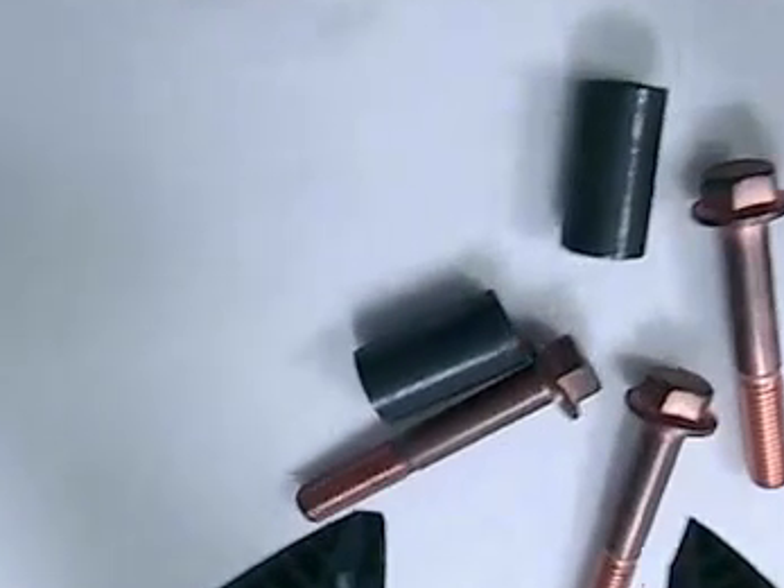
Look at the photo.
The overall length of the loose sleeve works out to 33 millimetres.
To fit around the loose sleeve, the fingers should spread 18 millimetres.
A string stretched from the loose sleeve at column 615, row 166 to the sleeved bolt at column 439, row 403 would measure 62 millimetres.
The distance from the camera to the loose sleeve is 192 millimetres.
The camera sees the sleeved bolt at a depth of 218 millimetres.
